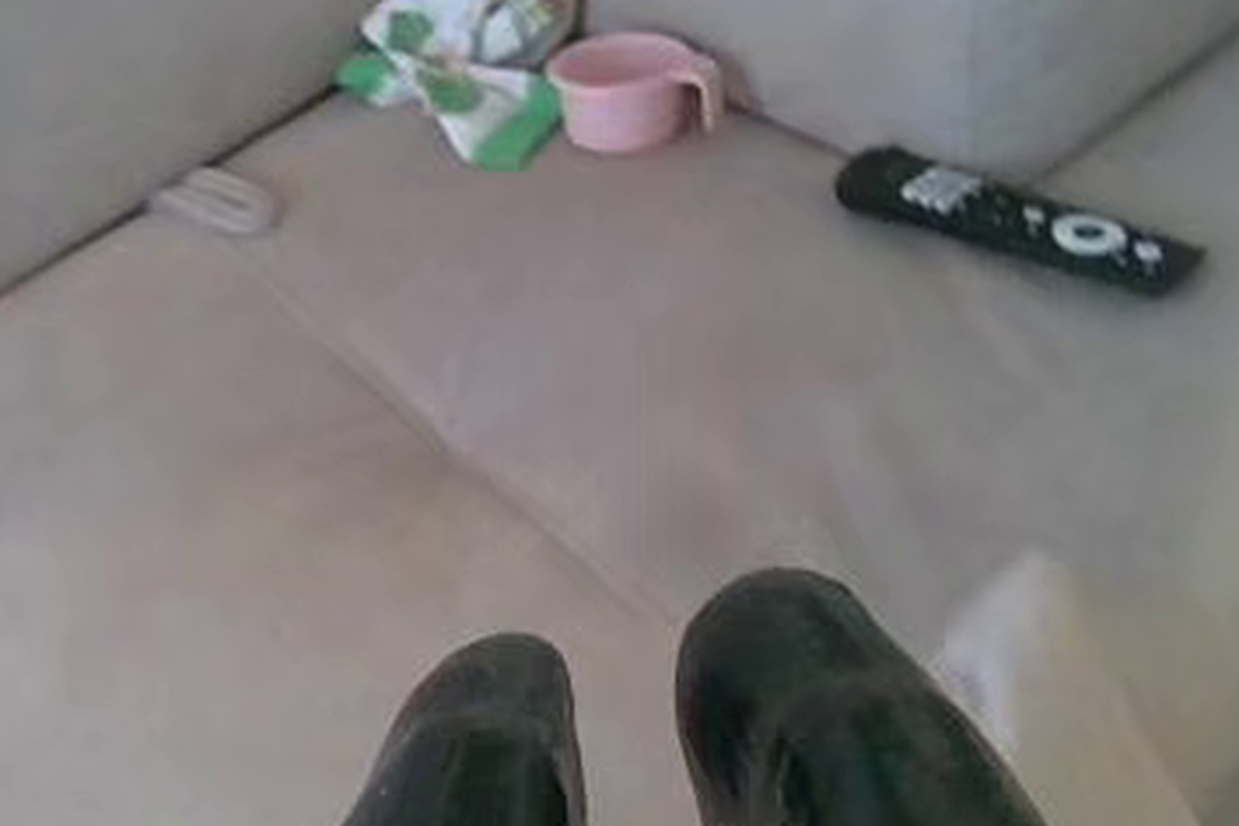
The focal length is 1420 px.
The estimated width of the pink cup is 8.4 cm.
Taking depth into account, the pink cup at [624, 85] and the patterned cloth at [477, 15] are 15.7 cm apart.
